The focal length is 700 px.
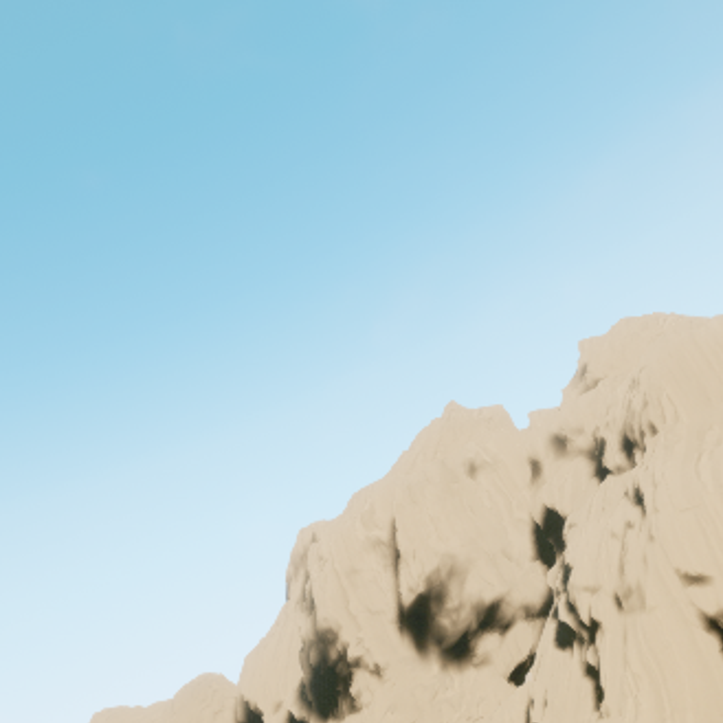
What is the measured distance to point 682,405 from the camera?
63.3m

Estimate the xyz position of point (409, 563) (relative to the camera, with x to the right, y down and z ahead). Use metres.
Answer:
(4.01, 19.32, 69.38)

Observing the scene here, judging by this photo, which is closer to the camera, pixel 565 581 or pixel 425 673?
pixel 565 581

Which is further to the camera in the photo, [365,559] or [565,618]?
[365,559]

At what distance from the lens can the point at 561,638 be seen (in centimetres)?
6348

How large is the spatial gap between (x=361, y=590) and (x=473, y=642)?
43.6 ft

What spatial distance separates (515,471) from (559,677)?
86.1ft

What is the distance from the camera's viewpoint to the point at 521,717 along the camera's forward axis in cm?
6436

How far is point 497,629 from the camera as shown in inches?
2933

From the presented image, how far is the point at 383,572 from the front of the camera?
234 ft

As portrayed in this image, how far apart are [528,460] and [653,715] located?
121 ft

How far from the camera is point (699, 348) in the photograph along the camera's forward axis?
6847 cm

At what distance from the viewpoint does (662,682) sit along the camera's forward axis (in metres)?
50.9

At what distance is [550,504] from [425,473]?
12730mm

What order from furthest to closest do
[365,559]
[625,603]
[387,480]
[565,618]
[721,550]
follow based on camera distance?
1. [387,480]
2. [365,559]
3. [565,618]
4. [625,603]
5. [721,550]

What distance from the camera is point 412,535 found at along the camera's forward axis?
69.6 meters

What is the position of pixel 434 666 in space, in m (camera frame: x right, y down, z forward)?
(6.41, 29.87, 71.77)

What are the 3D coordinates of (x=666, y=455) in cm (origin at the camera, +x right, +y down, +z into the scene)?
(2264, 722, 5873)

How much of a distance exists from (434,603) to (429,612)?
1.01 m

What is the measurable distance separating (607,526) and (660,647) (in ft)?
38.6

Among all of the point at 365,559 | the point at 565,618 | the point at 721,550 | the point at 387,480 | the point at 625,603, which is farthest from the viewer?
the point at 387,480

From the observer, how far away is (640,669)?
5134cm

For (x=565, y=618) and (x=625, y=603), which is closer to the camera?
(x=625, y=603)
